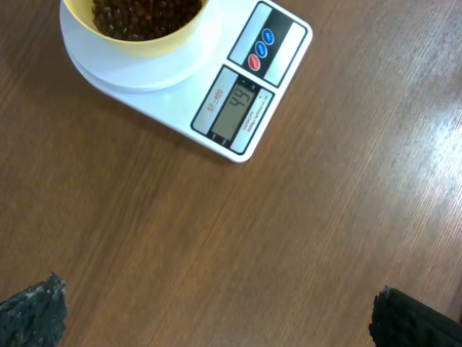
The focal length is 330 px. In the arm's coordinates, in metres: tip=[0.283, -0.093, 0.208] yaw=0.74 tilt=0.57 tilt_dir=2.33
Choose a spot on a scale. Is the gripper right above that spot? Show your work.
Scale: pixel (209, 88)
Going straight down, the gripper lands at: (225, 247)
Gap right in the image ≈ -0.016 m
Gap up in the image ≈ 0.145 m
Image right, in the arm's axes = (cos(yaw), sin(yaw)) = (cos(0.74), sin(0.74)) = (0.738, 0.674)
Image up, in the arm's axes = (-sin(yaw), cos(yaw)) = (-0.674, 0.738)
Move = gap right × image right + gap up × image up = -0.016 × (0.738, 0.674) + 0.145 × (-0.674, 0.738) = (-0.110, 0.096) m
Target = tip + move = (0.283, -0.093) + (-0.110, 0.096) = (0.173, 0.003) m
Distance to move = √((-0.110)² + 0.096²) = 0.146 m
Lined up (within 0.02 m)? 0.146 ≥ 0.02, so no
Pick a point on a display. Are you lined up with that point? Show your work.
Display: pixel (241, 97)
Going straight down, the gripper lands at: (225, 247)
Gap right in the image ≈ 0.013 m
Gap up in the image ≈ 0.139 m
Image right, in the arm's axes = (cos(yaw), sin(yaw)) = (cos(0.74), sin(0.74)) = (0.738, 0.674)
Image up, in the arm's axes = (-sin(yaw), cos(yaw)) = (-0.674, 0.738)
Move = gap right × image right + gap up × image up = 0.013 × (0.738, 0.674) + 0.139 × (-0.674, 0.738) = (-0.084, 0.111) m
Target = tip + move = (0.283, -0.093) + (-0.084, 0.111) = (0.199, 0.018) m
Distance to move = √((-0.084)² + 0.111²) = 0.139 m
Lined up (within 0.02 m)? 0.139 ≥ 0.02, so no
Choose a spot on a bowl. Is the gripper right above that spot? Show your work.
Bowl: pixel (153, 47)
Going straight down, the gripper lands at: (225, 247)
Gap right in the image ≈ -0.057 m
Gap up in the image ≈ 0.156 m
Image right, in the arm's axes = (cos(yaw), sin(yaw)) = (cos(0.74), sin(0.74)) = (0.738, 0.674)
Image up, in the arm's axes = (-sin(yaw), cos(yaw)) = (-0.674, 0.738)
Move = gap right × image right + gap up × image up = -0.057 × (0.738, 0.674) + 0.156 × (-0.674, 0.738) = (-0.147, 0.077) m
Target = tip + move = (0.283, -0.093) + (-0.147, 0.077) = (0.136, -0.016) m
Distance to move = √((-0.147)² + 0.077²) = 0.166 m
Lined up (within 0.02 m)? 0.166 ≥ 0.02, so no
